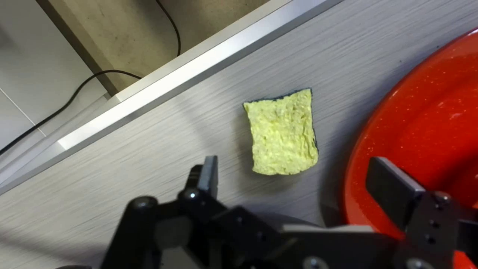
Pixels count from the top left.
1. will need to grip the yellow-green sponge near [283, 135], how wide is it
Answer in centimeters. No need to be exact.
about 5 centimetres
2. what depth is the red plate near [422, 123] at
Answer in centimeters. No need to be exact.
about 22 centimetres
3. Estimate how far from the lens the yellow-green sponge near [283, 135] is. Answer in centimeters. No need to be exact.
about 22 centimetres
